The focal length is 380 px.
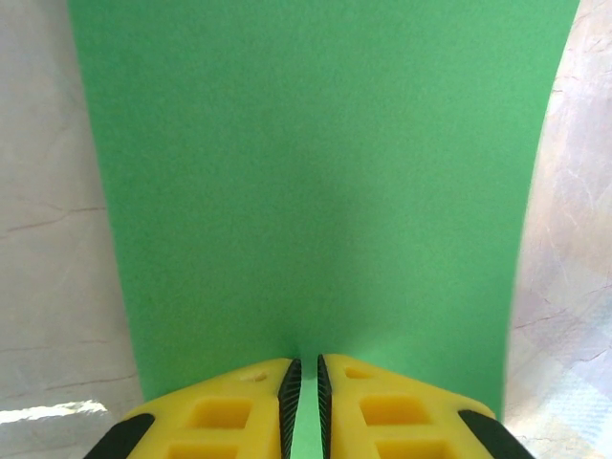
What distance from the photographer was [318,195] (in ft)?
0.239

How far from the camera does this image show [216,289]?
0.235ft

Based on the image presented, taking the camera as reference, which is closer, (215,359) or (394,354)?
(215,359)

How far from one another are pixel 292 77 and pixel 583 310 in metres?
0.167

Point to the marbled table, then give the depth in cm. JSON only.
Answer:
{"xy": [43, 240], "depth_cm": 5.5}

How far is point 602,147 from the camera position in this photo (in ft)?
0.362

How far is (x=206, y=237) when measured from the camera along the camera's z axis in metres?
0.066

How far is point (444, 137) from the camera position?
8.1 cm

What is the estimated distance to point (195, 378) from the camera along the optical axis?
0.079 meters

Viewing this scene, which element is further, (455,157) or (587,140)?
(587,140)

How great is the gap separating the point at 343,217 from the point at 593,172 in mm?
90

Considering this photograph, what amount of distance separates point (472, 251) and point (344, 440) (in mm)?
67

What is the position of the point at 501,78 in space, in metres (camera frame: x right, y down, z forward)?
(0.044, -0.033, 0.081)

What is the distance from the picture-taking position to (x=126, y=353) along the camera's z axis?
0.069m

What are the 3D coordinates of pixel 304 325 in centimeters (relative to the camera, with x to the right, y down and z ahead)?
(0.1, 2.2, 8.6)

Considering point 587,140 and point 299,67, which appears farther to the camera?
point 587,140

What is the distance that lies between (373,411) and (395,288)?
0.106 ft

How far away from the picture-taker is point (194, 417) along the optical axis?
67 mm
